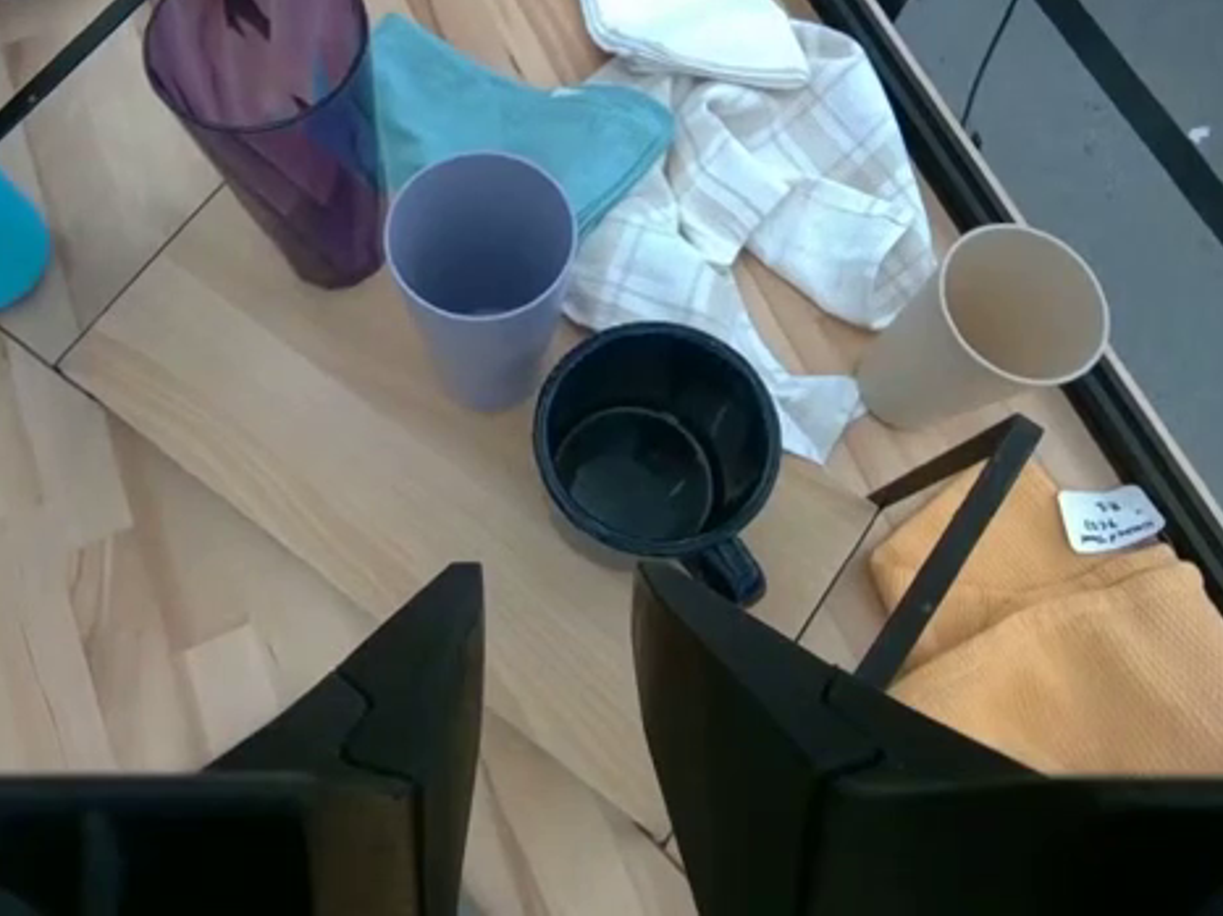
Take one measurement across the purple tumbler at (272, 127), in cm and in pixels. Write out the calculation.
Actual span ≈ 7.4 cm
Edges: (191, 135), (371, 119)
Span in pixels = √((371 − 191)² + (135 − 119)²) = 181 px
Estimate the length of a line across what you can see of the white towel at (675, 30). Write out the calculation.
Actual span ≈ 12.5 cm
Edges: (589, 30), (788, 30)
Span in pixels = 788 − 589 = 199 px
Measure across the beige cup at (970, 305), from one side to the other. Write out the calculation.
Actual span ≈ 7.7 cm
Edges: (952, 244), (999, 400)
Span in pixels = √((999 − 952)² + (400 − 244)²) = 163 px
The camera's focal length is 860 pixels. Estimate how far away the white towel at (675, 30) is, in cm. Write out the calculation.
Depth = focal length × actual span ÷ span in pixels = 860 × 12.5 ÷ 199 = 54.0 cm
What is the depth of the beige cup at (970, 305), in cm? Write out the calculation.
Depth = focal length × actual span ÷ span in pixels = 860 × 7.7 ÷ 163 = 40.6 cm
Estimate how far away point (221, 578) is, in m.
0.477
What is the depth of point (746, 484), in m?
0.368
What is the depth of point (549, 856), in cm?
41.9
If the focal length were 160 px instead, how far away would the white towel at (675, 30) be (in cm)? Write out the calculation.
Depth = focal length × actual span ÷ span in pixels = 160 × 12.5 ÷ 199 = 10.1 cm
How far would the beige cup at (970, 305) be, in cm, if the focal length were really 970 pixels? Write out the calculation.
Depth = focal length × actual span ÷ span in pixels = 970 × 7.7 ÷ 163 = 45.8 cm
